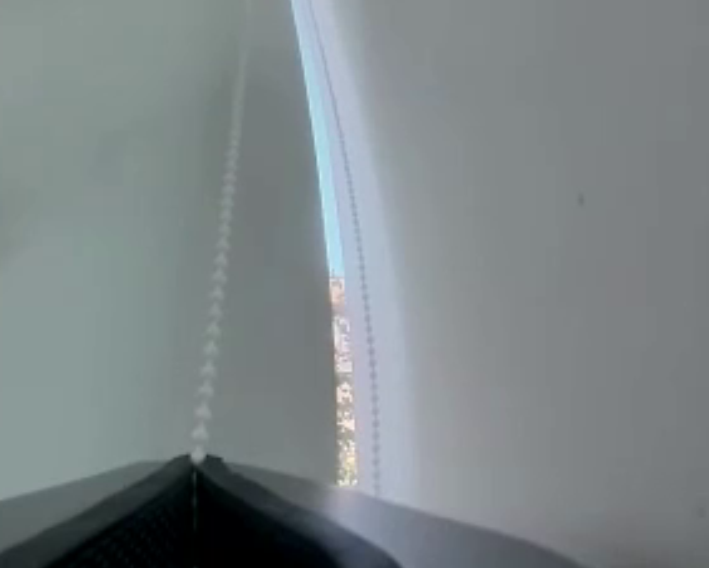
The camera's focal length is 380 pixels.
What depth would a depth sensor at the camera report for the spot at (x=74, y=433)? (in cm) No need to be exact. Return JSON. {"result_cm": 17}
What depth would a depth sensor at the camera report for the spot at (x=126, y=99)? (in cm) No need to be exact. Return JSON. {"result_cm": 27}
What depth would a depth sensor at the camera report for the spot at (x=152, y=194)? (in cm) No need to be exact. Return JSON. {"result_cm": 24}
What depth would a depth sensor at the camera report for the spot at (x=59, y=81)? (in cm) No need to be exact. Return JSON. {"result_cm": 28}
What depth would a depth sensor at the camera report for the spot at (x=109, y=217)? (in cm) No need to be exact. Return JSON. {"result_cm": 23}
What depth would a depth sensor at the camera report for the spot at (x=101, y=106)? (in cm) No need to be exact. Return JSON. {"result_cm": 27}
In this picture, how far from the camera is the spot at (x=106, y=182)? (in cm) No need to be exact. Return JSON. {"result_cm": 24}
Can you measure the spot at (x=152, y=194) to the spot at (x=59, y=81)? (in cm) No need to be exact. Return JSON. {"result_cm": 22}
